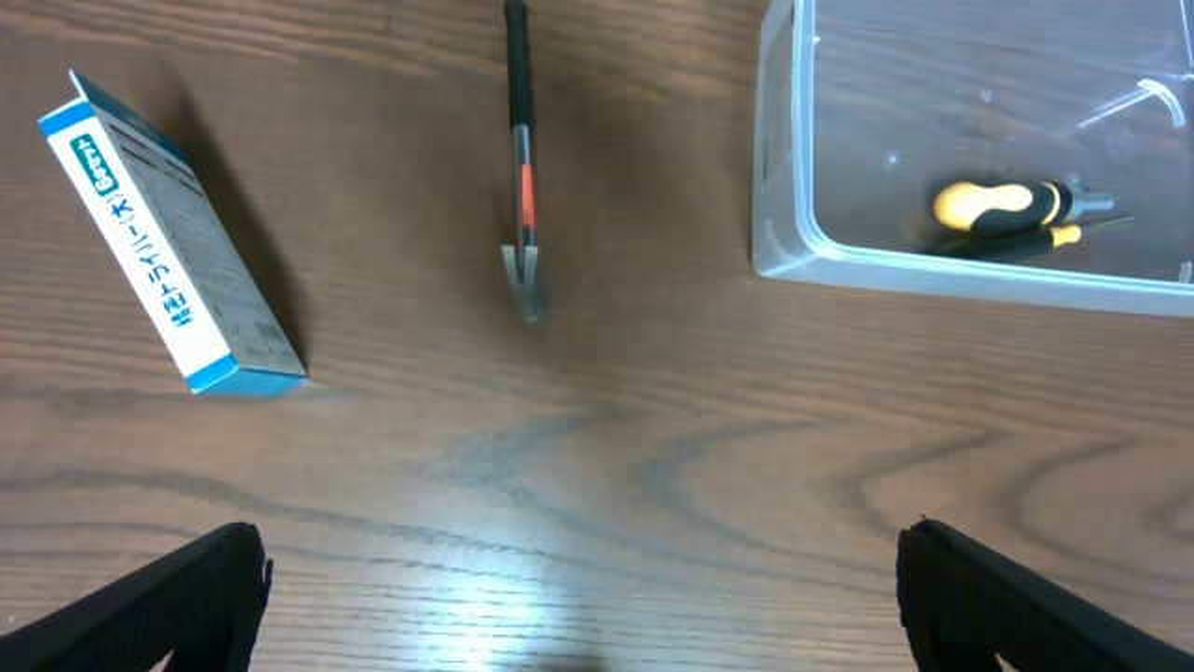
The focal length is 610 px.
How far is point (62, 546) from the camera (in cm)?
29.9
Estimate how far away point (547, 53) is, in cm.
35.3
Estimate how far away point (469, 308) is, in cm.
33.2
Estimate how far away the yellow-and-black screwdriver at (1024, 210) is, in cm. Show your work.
Real size ≈ 2.8 cm
Edge pixels: (1024, 183), (1024, 232)
Size in the image = 232 − 183 = 49 px
Distance from the camera = focal length × real size ÷ size in the image = 610 × 2.8 ÷ 49 = 34.9 cm
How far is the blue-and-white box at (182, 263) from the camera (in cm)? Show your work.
Real size ≈ 15.5 cm
Edge pixels: (72, 73), (258, 395)
Size in the image = √((258 − 72)² + (395 − 73)²) = 372 px
Distance from the camera = focal length × real size ÷ size in the image = 610 × 15.5 ÷ 372 = 25.4 cm
